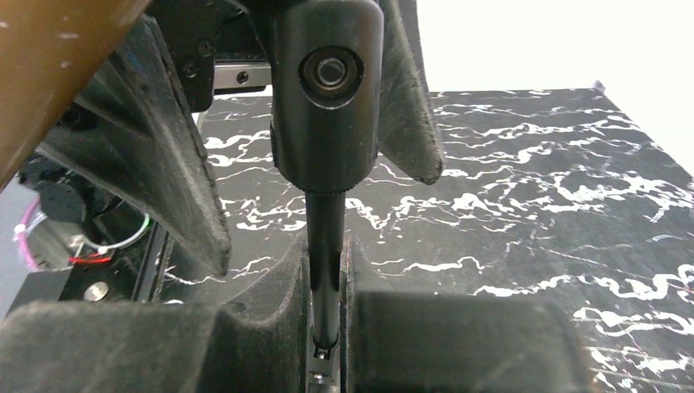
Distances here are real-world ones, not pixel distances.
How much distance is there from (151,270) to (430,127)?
0.340 m

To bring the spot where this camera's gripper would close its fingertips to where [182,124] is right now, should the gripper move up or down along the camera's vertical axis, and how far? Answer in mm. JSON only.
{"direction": "up", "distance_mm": 35}

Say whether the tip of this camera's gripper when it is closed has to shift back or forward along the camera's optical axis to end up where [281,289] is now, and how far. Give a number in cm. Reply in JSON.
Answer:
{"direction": "back", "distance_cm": 6.2}

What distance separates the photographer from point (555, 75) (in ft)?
2.159

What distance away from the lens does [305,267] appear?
0.105m

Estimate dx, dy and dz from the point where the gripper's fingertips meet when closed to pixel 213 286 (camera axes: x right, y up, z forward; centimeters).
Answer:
(-12.8, -7.0, 20.8)

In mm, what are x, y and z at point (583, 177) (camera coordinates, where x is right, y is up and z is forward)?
(330, 32, 491)

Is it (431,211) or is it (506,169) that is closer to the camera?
(431,211)

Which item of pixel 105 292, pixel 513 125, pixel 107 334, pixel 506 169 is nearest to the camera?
pixel 107 334

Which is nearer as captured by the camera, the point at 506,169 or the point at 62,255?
the point at 62,255

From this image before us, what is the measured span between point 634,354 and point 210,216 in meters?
0.415

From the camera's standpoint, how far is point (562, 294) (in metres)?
0.368

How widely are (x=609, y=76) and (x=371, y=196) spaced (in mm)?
548

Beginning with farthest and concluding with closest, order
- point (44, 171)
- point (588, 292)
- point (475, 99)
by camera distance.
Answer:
1. point (475, 99)
2. point (588, 292)
3. point (44, 171)

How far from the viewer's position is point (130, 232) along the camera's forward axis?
14.64 inches

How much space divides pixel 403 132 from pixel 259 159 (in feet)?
1.211

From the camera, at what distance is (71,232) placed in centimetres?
39.2

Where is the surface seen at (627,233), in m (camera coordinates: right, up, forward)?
(0.339, -0.041, 0.426)

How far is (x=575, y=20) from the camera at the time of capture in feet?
1.930

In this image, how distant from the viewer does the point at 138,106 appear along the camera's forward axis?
7.9 cm

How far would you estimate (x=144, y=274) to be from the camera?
35.9cm

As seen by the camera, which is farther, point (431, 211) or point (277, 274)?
point (431, 211)

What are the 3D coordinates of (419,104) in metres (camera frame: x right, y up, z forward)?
(0.028, 0.037, 0.138)

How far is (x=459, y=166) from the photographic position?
49.3 centimetres

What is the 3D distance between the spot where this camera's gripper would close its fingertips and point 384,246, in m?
0.257

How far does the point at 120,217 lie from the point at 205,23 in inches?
11.84

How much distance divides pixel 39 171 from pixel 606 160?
673 millimetres
